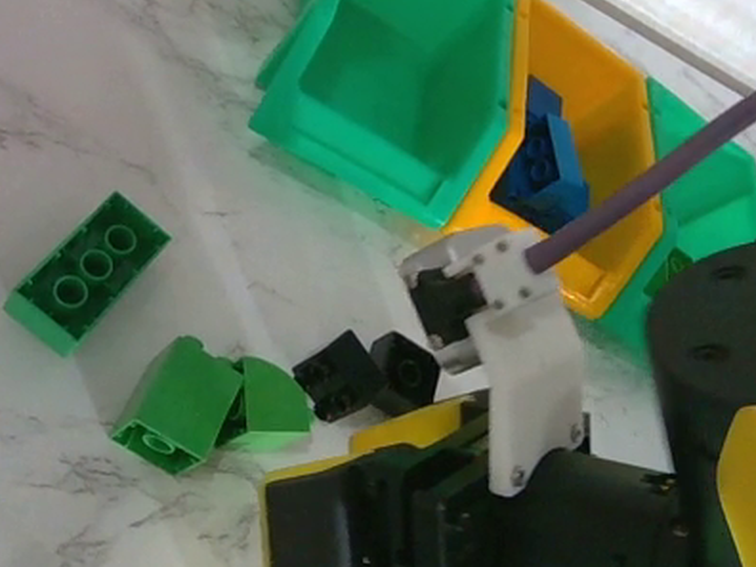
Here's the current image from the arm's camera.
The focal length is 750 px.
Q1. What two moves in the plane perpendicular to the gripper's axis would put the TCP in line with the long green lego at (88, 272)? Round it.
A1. Left: 11 cm and down: 10 cm

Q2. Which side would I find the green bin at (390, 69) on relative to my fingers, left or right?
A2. Right

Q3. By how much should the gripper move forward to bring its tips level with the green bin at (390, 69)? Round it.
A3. 41 cm

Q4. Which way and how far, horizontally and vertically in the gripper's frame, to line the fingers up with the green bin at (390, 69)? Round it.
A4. Right: 3 cm and down: 9 cm

